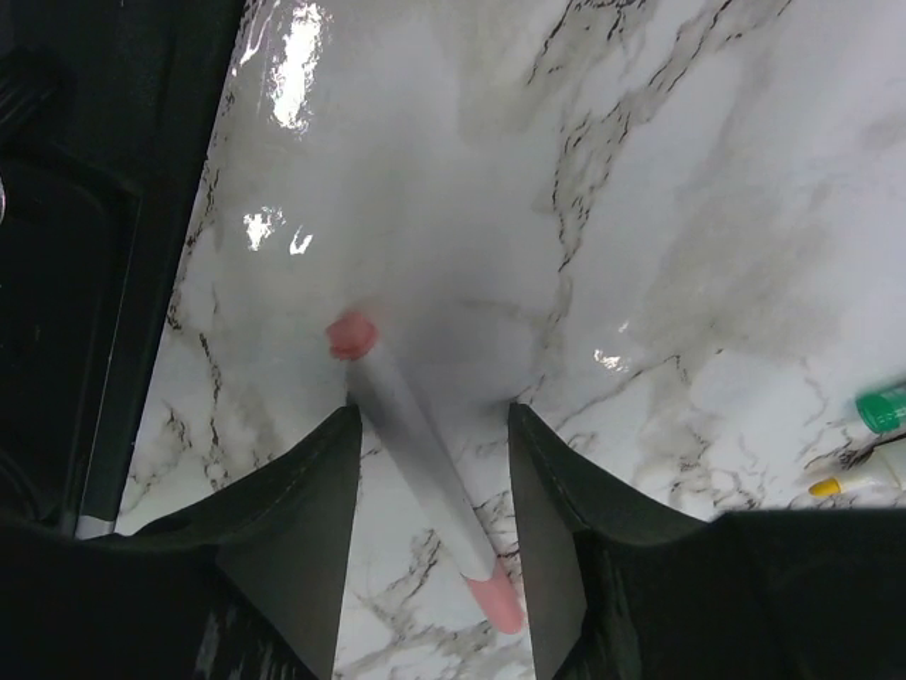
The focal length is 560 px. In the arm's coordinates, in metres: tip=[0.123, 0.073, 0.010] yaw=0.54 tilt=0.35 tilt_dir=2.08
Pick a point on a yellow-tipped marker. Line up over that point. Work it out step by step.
Yellow-tipped marker: at (828, 488)
Spot straight below the gripper: (434, 410)
Offset right in the image ~ 0.112 m
Offset up in the image ~ -0.025 m
Image right, in the arm's axes = (cos(yaw), sin(yaw)) = (cos(0.54), sin(0.54)) = (0.858, 0.514)
Image up, in the arm's axes = (-sin(yaw), cos(yaw)) = (-0.514, 0.858)
Move = offset right * image right + offset up * image up = 0.112 * (0.858, 0.514) + (-0.025) * (-0.514, 0.858) = (0.109, 0.036) m
Target = tip + move = (0.123, 0.073) + (0.109, 0.036) = (0.232, 0.109) m
Length of the move = sqrt(0.109**2 + 0.036**2) = 0.115 m
Lined up to begin with (within 0.02 m)? 0.115 >= 0.02, so no
